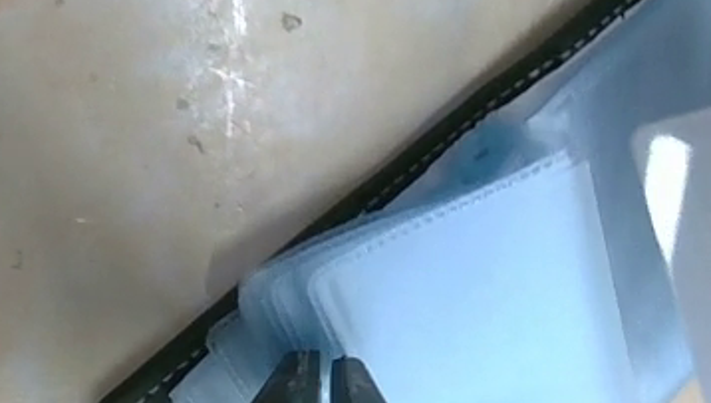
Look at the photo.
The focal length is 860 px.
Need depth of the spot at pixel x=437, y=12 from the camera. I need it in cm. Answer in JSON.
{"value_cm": 14.1}
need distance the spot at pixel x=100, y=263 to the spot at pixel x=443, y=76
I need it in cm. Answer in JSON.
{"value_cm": 6.4}
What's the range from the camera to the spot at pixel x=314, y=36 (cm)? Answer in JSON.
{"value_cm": 13.1}
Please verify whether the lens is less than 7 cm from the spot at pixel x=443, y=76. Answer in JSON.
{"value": false}
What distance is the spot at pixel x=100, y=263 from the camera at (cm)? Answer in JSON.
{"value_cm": 12.7}
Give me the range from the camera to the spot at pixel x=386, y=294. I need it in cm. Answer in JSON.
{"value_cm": 14.0}
